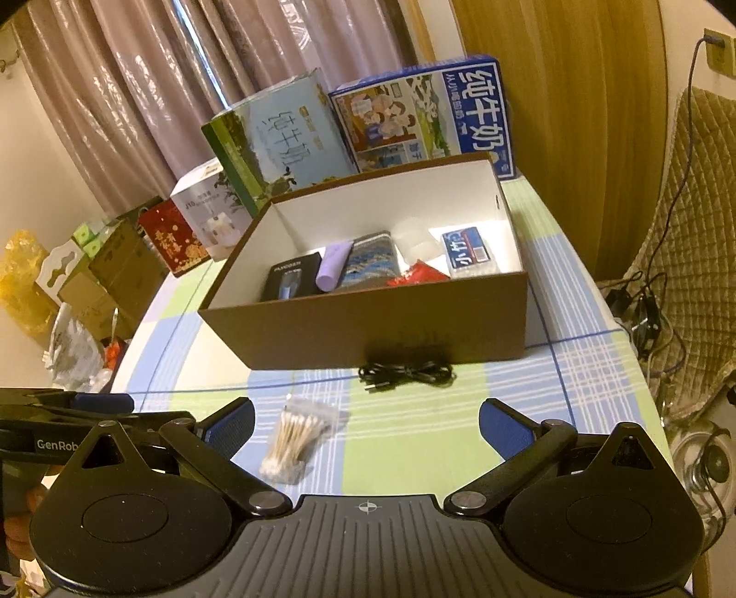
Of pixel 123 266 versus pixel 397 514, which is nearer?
pixel 397 514

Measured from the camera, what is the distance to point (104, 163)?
4.427 ft

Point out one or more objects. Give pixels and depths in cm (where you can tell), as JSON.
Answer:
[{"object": "black cable", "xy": [407, 374]}, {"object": "brown box", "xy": [368, 331], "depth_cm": 33.2}, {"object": "cotton swab bag", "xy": [295, 437], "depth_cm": 33.3}, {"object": "checked tablecloth", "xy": [460, 442], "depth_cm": 29.6}]

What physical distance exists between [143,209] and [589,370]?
1.78 meters

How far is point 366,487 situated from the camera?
29.4 cm

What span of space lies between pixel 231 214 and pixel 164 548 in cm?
64.5

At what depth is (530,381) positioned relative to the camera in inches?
12.23

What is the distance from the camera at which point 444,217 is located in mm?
491

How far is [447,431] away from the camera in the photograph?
30.8 centimetres

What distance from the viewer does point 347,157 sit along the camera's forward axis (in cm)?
53.5

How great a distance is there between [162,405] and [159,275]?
1.18 meters

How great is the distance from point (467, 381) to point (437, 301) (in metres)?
0.10

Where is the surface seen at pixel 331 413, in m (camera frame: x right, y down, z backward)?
(-0.039, 0.103, -0.362)

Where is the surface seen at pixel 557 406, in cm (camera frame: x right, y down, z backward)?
(18.0, 8.3, -28.3)

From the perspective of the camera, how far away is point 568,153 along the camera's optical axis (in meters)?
0.59

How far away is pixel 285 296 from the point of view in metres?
0.44

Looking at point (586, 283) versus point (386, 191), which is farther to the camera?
point (386, 191)

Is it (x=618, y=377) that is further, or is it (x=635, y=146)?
(x=635, y=146)
